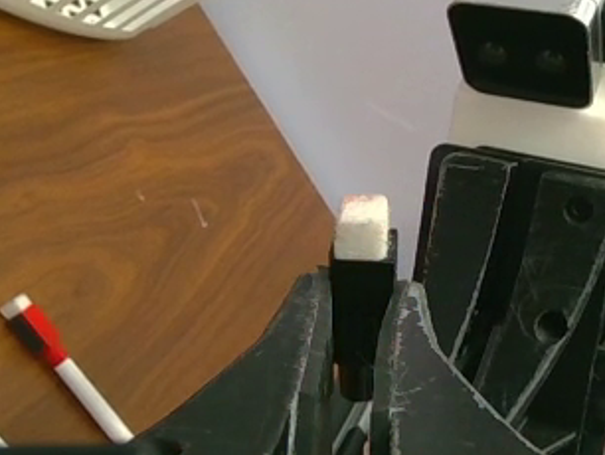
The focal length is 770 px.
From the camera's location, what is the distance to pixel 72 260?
0.473 meters

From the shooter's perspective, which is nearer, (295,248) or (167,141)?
(167,141)

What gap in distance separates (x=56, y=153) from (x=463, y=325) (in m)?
0.366

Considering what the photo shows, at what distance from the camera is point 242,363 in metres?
0.107

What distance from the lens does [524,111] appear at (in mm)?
231

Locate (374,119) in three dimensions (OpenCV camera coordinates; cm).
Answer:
(7.9, -11.8, 83.6)

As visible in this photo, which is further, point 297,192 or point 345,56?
point 345,56

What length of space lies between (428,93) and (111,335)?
1.521 feet

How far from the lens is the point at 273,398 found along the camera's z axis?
0.320ft

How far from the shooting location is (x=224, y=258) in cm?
60.7

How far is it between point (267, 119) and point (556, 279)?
0.619 metres

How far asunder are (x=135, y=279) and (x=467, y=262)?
0.333 m

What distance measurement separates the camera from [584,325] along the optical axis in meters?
0.214

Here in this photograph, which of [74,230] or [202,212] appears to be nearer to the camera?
[74,230]

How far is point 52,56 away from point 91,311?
0.196 meters

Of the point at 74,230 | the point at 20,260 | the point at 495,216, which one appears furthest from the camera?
the point at 74,230

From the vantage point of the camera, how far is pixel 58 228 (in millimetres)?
476

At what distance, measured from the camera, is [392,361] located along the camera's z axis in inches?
4.15

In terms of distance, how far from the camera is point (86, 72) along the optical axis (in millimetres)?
576

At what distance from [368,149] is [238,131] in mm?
177

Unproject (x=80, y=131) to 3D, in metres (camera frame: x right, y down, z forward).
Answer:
(-0.148, -0.065, 0.538)

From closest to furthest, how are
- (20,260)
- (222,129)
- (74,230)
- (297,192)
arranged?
(20,260) < (74,230) < (222,129) < (297,192)

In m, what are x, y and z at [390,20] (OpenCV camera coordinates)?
(0.093, -0.219, 0.800)
